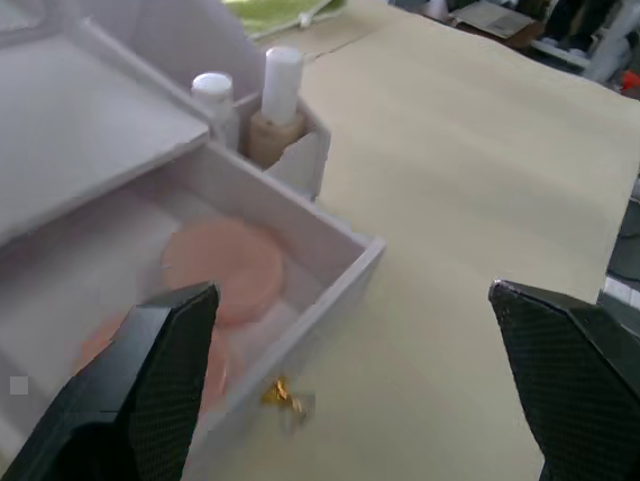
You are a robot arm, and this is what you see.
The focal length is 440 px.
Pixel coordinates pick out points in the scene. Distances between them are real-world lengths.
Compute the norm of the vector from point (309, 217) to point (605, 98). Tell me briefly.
23.5 inches or so.
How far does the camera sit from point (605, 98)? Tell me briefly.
That's 24.2 inches.
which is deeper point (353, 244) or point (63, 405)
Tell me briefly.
Point (353, 244) is the farther one.
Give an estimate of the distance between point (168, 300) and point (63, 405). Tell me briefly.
1.1 inches or so.
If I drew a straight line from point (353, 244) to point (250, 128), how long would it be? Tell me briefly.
I get 5.3 inches.
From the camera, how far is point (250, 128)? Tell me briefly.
11.8 inches or so.
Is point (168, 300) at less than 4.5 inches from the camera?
Yes.
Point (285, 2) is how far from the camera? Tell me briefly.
It's about 23.9 inches away.
